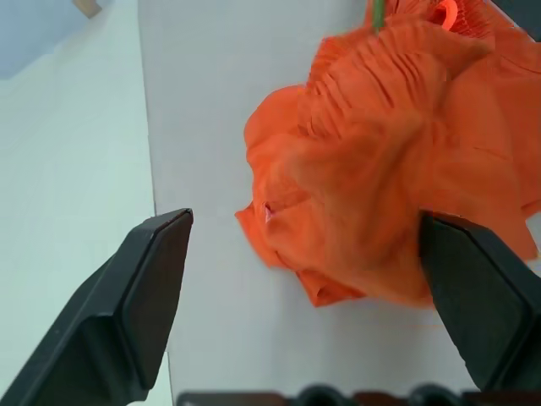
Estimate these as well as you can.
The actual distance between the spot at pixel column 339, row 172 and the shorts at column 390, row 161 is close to 14mm.
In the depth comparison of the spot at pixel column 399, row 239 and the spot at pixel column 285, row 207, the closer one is the spot at pixel column 399, row 239.
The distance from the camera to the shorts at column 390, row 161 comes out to 87mm.
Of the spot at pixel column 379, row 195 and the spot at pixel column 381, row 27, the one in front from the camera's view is the spot at pixel column 379, row 195.
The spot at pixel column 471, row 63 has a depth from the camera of 112mm.
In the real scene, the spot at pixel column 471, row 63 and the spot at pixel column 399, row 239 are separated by 70mm, point to point.
